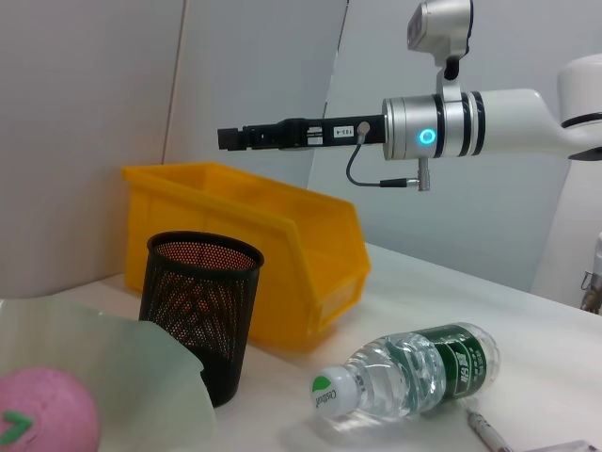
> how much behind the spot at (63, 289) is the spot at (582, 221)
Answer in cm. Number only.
179.5
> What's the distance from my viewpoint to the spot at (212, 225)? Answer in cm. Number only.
50.2
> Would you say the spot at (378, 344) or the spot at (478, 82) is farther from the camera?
spot at (478, 82)
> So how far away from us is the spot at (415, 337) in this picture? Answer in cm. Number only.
44.1
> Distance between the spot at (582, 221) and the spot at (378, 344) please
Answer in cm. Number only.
220.0
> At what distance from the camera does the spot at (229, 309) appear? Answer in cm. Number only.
38.4
